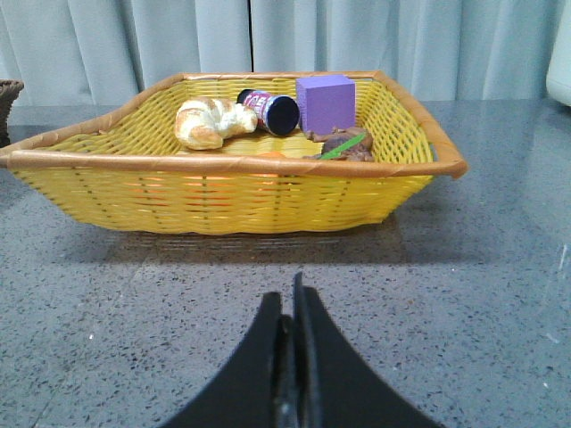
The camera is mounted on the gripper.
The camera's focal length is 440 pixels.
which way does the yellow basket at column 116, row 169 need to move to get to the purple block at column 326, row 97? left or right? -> right
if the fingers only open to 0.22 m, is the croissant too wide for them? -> nope
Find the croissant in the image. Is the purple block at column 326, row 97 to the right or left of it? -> right
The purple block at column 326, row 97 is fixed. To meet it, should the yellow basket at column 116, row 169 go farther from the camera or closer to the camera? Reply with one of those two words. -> farther
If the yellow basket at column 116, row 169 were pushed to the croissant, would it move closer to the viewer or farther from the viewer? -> farther
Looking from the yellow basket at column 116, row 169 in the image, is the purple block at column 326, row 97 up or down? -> up
